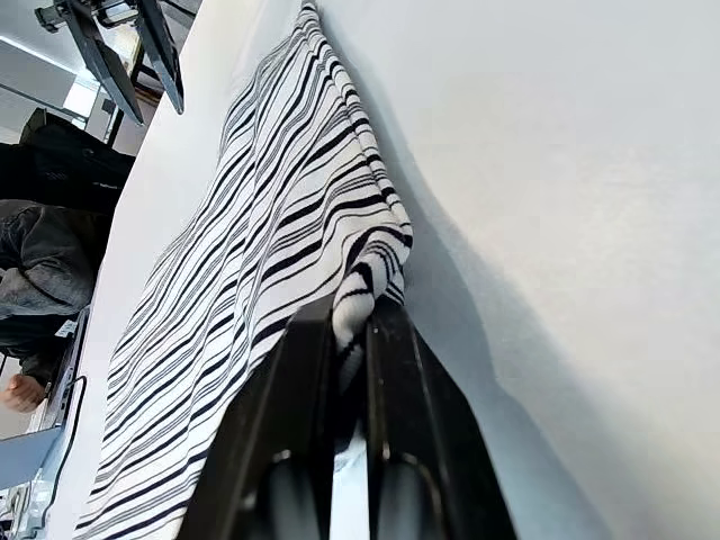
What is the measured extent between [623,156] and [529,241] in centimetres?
2.9

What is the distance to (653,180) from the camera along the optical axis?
79mm

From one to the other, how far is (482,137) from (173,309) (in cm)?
24.6

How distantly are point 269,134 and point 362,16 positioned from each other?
0.08m

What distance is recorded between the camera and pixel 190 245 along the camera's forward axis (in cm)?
27.4

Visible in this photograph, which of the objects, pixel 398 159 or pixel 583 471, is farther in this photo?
pixel 398 159

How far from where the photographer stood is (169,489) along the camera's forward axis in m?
0.19

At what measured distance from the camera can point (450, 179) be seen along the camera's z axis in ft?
0.39

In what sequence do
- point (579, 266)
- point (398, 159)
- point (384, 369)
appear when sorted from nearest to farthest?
point (384, 369) → point (579, 266) → point (398, 159)

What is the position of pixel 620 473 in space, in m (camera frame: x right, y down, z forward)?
(0.055, 0.039, 0.073)

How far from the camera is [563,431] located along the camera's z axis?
80 mm

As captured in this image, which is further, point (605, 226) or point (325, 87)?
point (325, 87)

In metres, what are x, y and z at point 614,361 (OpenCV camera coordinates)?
(0.057, 0.016, 0.077)

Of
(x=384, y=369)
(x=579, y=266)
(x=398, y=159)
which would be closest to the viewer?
(x=384, y=369)

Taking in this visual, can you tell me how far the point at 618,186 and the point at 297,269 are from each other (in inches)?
4.01

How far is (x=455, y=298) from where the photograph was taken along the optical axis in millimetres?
105

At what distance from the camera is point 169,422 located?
0.674 feet

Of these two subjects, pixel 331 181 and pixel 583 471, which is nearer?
pixel 583 471

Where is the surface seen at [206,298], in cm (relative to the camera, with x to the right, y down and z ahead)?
(-10.0, 0.6, 21.8)

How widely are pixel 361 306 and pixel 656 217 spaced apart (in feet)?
0.23

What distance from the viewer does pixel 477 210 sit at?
10.8cm

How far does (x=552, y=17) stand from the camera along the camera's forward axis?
0.354 feet
